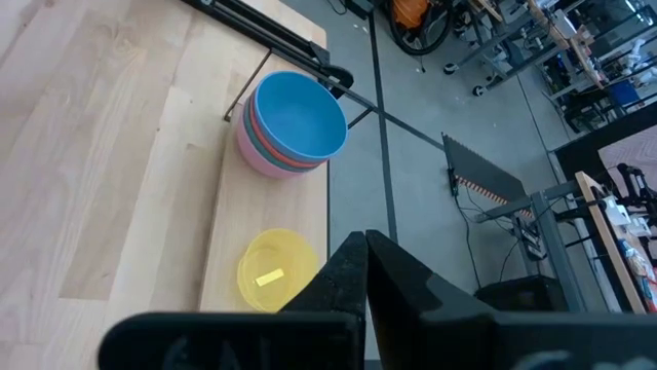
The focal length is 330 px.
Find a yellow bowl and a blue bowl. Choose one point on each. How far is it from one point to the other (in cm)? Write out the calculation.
Yellow bowl: at (279, 262), depth ≈ 49.7 cm
Blue bowl: at (302, 121), depth ≈ 53.7 cm
Difference across the image ≈ 22.1 cm
Depth difference = 53.7 - 49.7 = 4.0 cm
Straight-line distance = sqrt(difference across the image^2 + depth difference^2) = sqrt(22.1^2 + 4.0^2) = 22.5 cm
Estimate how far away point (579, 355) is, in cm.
3.5
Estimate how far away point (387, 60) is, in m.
2.910
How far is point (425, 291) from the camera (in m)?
0.065
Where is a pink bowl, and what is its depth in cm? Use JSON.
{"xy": [259, 162], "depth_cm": 48.4}
